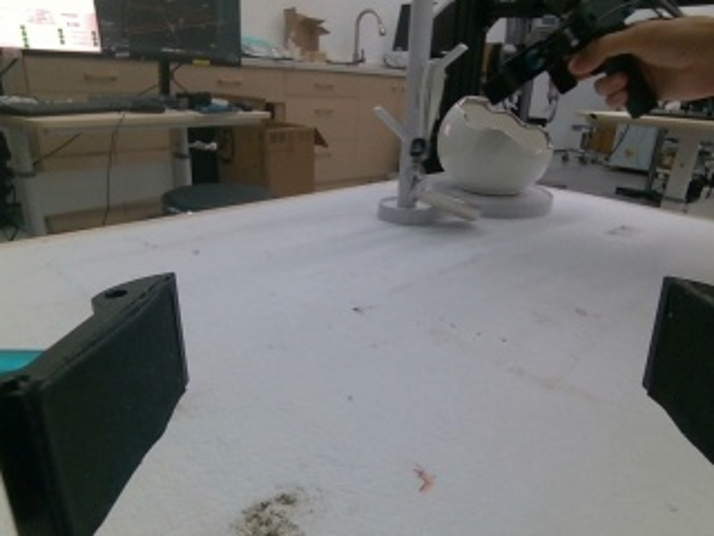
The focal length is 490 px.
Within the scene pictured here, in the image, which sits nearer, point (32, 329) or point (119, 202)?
point (32, 329)

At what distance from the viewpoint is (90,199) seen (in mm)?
1886

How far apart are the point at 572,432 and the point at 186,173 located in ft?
6.76

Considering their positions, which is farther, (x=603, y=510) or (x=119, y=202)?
(x=119, y=202)

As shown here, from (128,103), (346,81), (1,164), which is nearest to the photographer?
(128,103)

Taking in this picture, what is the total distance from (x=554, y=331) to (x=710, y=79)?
0.27 meters

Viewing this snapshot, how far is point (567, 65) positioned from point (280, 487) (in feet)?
1.37

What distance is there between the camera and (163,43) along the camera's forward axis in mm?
1726

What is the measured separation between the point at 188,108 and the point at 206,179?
669mm

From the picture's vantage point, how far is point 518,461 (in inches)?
7.34

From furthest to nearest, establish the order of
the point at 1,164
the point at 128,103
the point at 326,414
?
the point at 1,164
the point at 128,103
the point at 326,414

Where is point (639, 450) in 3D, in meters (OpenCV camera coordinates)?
(0.116, 0.075, 0.195)

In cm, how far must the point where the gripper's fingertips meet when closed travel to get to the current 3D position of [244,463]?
10.6

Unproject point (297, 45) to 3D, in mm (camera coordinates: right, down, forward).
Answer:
(-364, -1370, 2986)

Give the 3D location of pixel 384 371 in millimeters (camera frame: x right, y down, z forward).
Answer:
(14, 51, 240)

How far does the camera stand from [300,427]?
199mm

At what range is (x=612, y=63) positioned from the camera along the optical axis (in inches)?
16.15

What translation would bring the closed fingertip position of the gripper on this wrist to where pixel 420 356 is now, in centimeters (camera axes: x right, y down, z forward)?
(2.2, 3.9, 14.2)

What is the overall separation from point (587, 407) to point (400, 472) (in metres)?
0.10

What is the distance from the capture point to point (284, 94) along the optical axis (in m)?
2.78

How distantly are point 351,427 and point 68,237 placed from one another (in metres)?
0.33

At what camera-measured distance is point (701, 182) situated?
100.26 inches

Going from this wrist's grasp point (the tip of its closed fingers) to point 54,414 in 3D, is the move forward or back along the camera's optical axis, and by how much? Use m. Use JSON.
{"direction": "back", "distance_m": 0.060}

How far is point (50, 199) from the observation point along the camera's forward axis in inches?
70.42

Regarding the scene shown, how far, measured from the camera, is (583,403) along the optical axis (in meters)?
0.22

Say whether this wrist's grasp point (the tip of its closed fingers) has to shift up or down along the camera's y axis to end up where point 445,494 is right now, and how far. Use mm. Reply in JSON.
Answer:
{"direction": "down", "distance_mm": 72}

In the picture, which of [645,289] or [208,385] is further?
[645,289]
